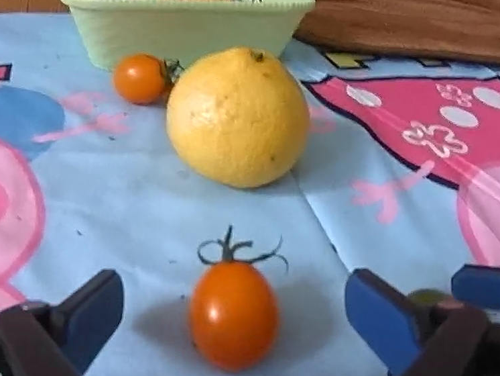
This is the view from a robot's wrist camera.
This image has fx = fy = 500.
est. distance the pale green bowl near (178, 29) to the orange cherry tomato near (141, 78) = 5 centimetres
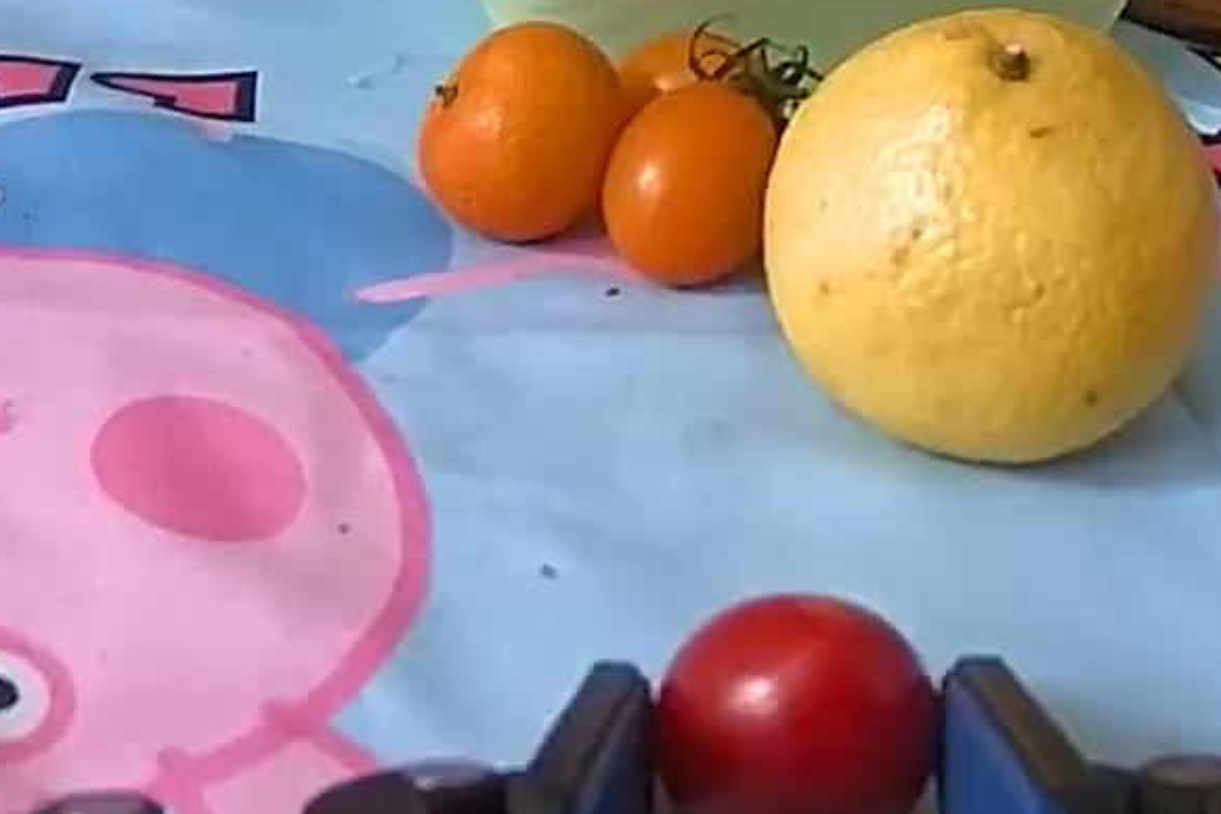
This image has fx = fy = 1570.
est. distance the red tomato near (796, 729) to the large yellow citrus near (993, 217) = 8 centimetres
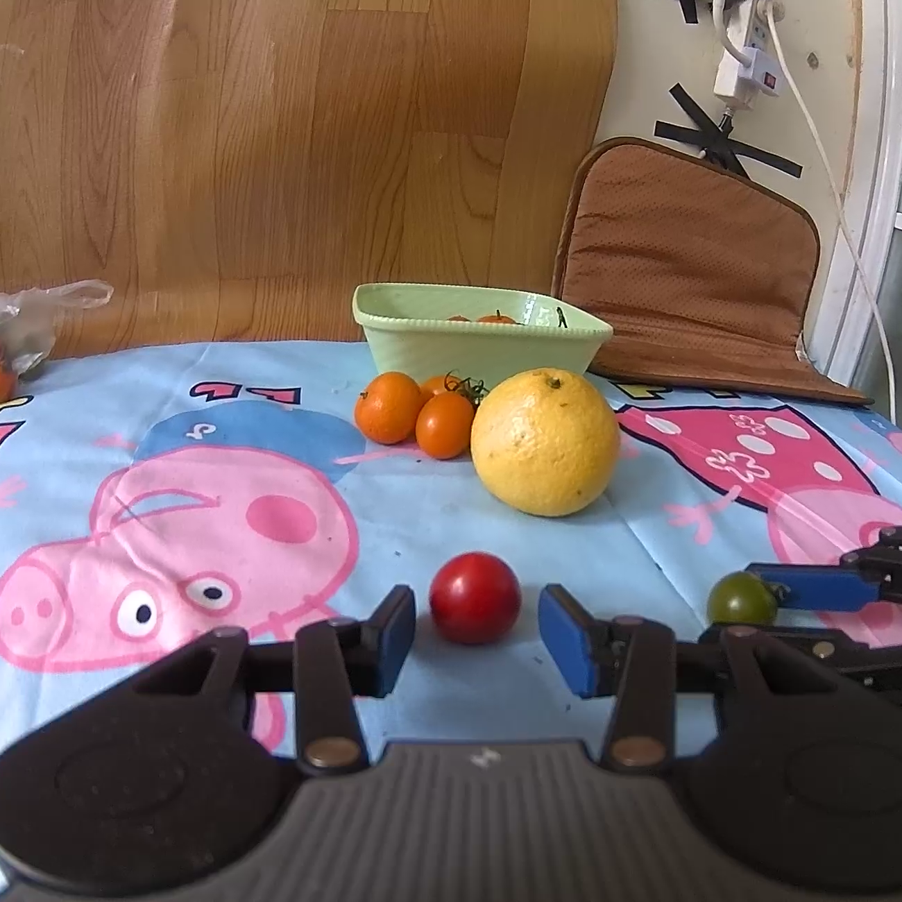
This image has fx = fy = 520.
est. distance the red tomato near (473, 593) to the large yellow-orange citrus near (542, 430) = 8 centimetres
